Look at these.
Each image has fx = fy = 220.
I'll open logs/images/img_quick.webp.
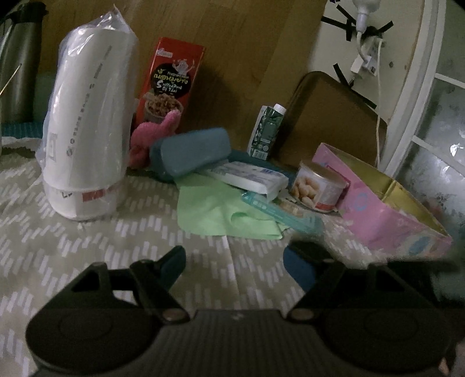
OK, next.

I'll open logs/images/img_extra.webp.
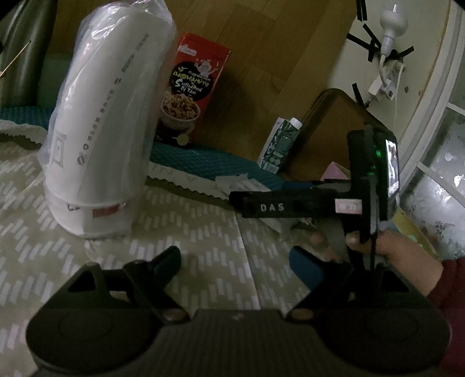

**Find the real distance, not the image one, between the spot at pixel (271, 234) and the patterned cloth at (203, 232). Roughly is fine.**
8 cm

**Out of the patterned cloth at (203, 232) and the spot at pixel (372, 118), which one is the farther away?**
the spot at pixel (372, 118)

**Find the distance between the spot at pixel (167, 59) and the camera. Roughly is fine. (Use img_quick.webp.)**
29 cm

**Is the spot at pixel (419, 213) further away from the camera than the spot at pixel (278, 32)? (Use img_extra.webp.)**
yes

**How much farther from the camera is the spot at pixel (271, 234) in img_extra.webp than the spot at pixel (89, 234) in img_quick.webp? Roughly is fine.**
10 cm

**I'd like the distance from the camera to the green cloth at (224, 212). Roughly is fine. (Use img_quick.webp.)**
23 cm

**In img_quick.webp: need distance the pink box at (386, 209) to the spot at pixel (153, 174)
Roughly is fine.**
31 cm

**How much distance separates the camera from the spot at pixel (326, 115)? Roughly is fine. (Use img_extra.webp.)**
47 cm

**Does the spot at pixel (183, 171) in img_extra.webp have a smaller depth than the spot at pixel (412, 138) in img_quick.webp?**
yes

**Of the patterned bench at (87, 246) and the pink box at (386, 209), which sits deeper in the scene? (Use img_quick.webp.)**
the pink box

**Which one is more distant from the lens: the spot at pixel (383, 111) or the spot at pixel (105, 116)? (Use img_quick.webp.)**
the spot at pixel (383, 111)

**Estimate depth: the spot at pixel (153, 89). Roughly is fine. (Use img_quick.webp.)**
31 cm

